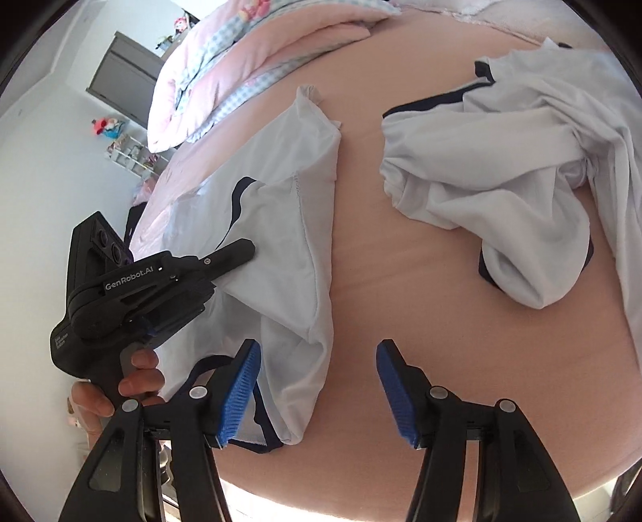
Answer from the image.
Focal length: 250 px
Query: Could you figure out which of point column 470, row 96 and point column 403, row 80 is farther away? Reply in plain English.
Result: Point column 403, row 80 is further away.
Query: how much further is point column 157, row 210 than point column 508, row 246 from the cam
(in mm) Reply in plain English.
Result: 679 mm.
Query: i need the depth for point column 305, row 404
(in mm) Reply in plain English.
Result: That's 135 mm.
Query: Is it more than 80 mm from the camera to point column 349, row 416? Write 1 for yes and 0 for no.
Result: 1
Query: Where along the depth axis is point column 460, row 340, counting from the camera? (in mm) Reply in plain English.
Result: Maybe 116 mm.
